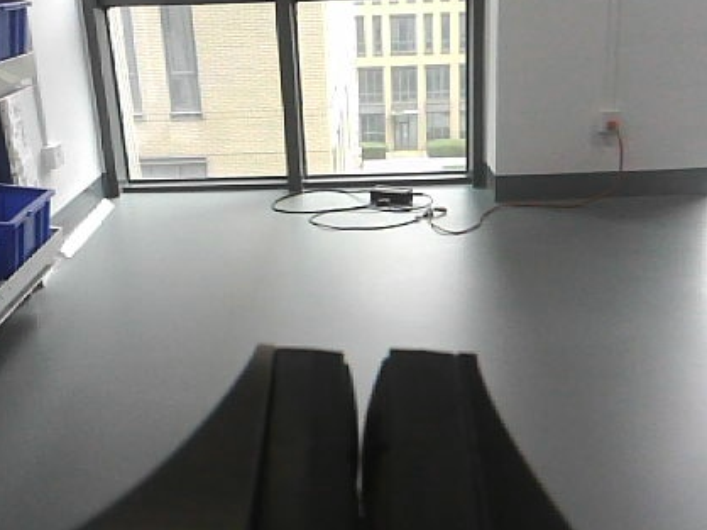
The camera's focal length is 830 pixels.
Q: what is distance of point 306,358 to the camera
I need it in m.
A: 0.11 metres
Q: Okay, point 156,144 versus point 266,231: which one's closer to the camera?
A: Point 266,231
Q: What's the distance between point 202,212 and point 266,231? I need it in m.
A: 0.38 metres
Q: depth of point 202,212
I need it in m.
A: 3.34 metres
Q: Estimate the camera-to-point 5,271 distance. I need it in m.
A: 2.09 metres
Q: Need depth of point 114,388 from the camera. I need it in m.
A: 2.00 metres
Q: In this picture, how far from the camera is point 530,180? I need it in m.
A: 3.33 metres
